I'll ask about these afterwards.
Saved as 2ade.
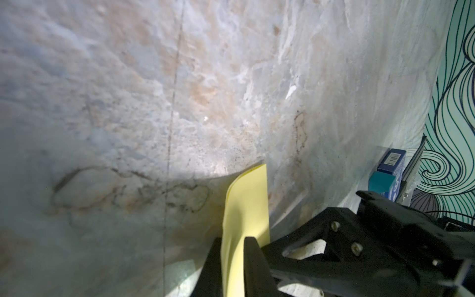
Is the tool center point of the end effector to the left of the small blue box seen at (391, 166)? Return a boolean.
true

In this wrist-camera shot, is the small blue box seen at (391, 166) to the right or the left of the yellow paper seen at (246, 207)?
right

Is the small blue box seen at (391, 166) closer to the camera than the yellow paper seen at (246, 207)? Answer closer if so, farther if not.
farther

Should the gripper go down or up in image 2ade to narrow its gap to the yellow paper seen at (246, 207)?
up

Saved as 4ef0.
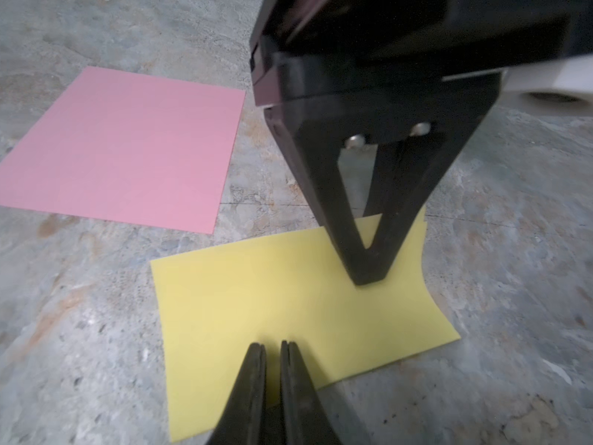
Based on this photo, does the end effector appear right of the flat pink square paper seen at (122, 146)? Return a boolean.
true

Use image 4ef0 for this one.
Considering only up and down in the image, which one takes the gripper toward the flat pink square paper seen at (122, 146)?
up

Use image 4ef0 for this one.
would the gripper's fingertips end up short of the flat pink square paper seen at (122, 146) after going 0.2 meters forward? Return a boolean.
false

